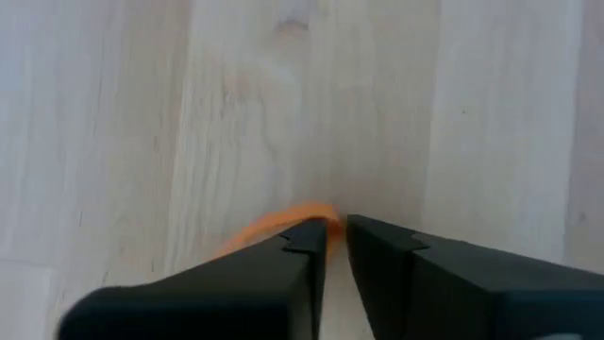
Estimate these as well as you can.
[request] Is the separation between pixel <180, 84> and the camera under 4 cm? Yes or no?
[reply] no
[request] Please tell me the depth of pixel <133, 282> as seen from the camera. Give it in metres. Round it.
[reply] 0.10 m
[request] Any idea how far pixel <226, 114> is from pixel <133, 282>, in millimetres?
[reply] 64 mm
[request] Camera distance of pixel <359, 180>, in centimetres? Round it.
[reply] 9 cm
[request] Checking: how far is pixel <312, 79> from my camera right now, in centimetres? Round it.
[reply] 9 cm
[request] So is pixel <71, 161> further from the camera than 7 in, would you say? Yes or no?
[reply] no
